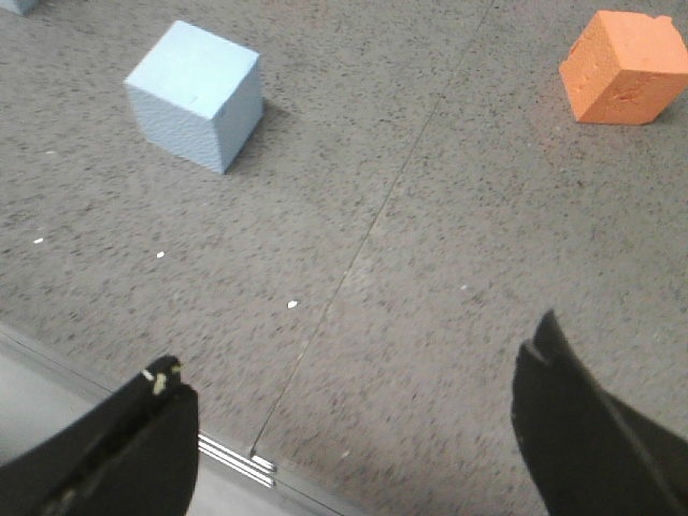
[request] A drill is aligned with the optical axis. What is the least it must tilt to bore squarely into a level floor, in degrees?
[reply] 26
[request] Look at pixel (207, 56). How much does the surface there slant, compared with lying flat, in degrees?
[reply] 0
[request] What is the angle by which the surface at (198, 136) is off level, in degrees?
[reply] 87
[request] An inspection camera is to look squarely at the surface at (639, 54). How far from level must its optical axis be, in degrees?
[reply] 88
